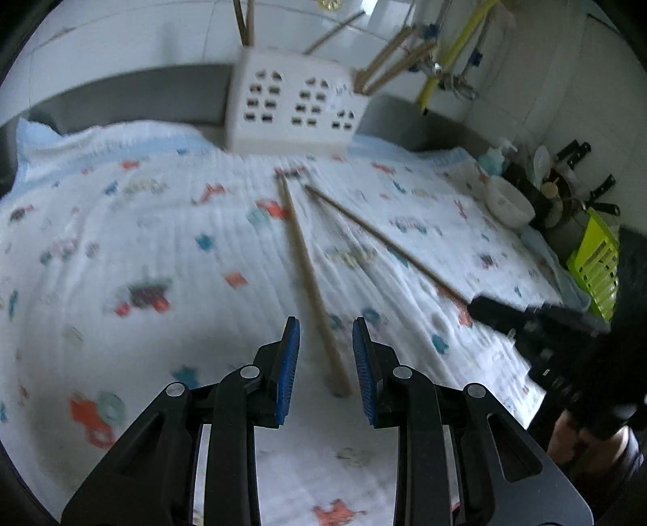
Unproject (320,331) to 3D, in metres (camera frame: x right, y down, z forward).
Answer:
(-0.003, 0.046, 0.161)

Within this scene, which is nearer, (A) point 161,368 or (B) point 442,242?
(A) point 161,368

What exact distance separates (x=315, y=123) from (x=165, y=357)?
0.311 m

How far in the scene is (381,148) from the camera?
1.508 ft

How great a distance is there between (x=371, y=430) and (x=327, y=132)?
1.128 feet

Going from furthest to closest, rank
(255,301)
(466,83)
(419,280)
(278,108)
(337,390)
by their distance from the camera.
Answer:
(466,83) → (278,108) → (419,280) → (255,301) → (337,390)

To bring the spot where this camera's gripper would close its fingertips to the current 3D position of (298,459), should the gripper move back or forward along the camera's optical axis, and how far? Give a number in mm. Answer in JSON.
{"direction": "back", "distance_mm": 28}

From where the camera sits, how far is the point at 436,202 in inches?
13.85

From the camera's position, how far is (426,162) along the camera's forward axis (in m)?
0.478

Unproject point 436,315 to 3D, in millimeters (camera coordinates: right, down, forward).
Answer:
(96, 46, 197)

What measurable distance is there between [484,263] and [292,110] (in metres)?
0.316

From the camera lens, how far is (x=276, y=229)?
0.212 meters

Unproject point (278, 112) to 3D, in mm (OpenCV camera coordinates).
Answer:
(-58, -183, 264)

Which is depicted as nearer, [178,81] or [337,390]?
[337,390]

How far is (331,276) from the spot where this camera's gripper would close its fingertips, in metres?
0.069

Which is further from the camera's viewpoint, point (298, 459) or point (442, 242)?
point (442, 242)

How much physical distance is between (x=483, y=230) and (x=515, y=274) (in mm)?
93

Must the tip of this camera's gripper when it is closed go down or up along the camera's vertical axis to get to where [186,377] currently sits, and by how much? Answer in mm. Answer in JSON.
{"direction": "down", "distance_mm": 31}

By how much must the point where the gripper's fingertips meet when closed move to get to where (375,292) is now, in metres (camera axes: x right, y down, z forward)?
(0.040, -0.010, 0.066)

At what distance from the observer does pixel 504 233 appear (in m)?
0.387

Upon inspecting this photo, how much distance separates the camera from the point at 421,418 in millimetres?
55

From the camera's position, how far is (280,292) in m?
0.172

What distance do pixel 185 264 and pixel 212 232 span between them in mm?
39

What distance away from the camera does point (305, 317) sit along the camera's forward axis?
6.51 inches

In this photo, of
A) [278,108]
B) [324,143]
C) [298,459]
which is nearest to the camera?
[298,459]

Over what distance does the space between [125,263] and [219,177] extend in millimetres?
141

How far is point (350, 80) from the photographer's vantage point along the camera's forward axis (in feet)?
0.850
